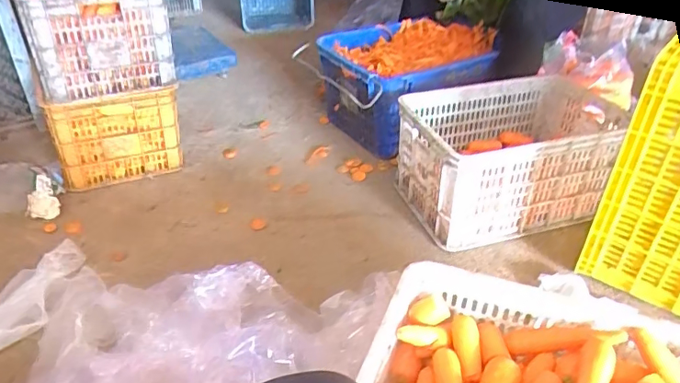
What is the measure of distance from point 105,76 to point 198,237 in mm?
617

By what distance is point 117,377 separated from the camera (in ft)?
2.514

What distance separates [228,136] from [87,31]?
539mm

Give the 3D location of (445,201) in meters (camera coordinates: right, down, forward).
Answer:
(0.254, 0.023, 1.244)

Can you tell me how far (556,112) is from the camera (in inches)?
58.79

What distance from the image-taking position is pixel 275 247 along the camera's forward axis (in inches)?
50.75

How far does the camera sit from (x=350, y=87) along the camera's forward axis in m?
1.584

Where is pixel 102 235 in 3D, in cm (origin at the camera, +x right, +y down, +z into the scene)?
(-66.2, 12.2, 143.3)

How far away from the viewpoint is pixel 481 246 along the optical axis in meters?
1.289

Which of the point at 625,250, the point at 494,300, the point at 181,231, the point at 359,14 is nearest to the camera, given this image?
the point at 494,300

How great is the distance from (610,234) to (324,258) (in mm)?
639

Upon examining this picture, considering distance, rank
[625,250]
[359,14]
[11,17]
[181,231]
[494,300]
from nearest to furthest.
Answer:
1. [494,300]
2. [625,250]
3. [181,231]
4. [11,17]
5. [359,14]

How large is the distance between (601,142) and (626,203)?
0.242m

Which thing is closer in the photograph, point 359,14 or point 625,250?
point 625,250

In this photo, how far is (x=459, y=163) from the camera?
113.9 centimetres

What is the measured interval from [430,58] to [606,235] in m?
0.839

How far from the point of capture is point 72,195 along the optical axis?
149.9 cm

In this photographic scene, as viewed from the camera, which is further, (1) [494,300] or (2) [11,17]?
(2) [11,17]

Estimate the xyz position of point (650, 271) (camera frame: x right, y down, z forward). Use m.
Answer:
(0.660, 0.169, 1.094)

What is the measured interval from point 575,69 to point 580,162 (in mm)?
439

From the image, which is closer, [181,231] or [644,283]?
[644,283]

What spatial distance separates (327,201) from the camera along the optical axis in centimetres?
147.7

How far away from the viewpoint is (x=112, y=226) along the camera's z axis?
1.433 meters
